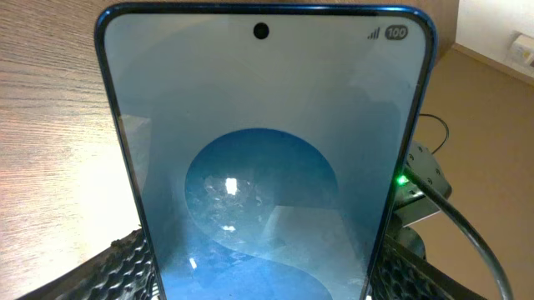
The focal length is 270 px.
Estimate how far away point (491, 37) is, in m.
0.677
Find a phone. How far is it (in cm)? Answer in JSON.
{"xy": [265, 92], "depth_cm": 6.6}
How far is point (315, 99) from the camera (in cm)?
6.6
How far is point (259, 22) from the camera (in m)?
0.059
